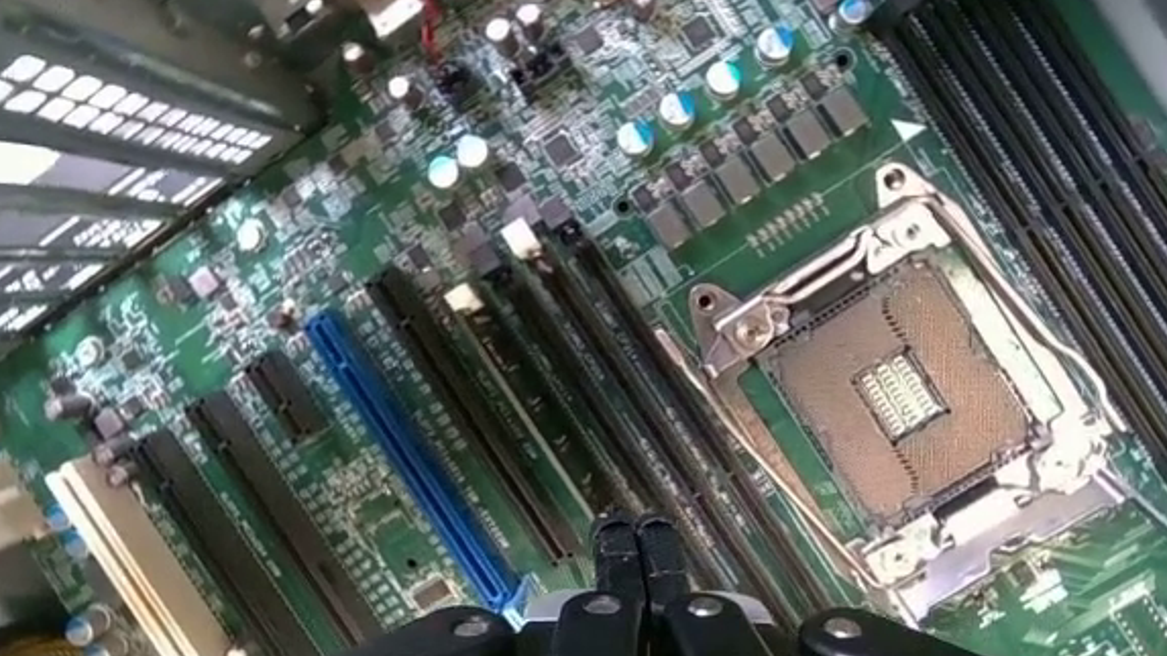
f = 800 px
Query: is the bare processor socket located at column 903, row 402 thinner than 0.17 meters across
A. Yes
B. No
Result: A.
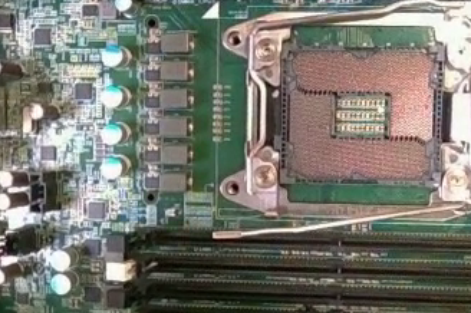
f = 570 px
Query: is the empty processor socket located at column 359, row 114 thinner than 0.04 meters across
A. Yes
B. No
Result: B.
